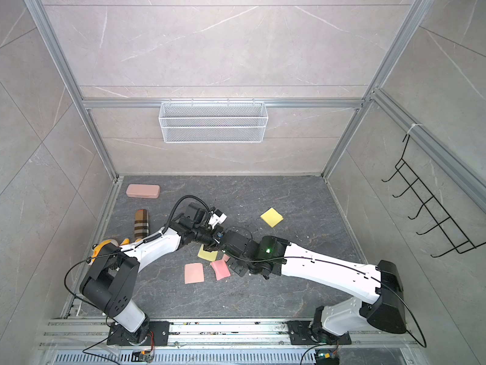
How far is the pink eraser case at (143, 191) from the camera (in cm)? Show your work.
Opposite edges: (126, 191), (160, 191)
Actual size ≈ 17.8 cm
Size in pixels = 160 - 126 = 34 px
Focal length ≈ 220 px
Distance from the camera = focal length × actual size / size in pixels = 220 × 17.8 / 34 = 115.2 cm
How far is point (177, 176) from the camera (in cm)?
123.3
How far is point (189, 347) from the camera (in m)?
0.73
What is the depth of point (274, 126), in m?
1.05
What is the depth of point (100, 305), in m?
0.45
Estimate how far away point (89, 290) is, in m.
0.46
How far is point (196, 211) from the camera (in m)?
0.70
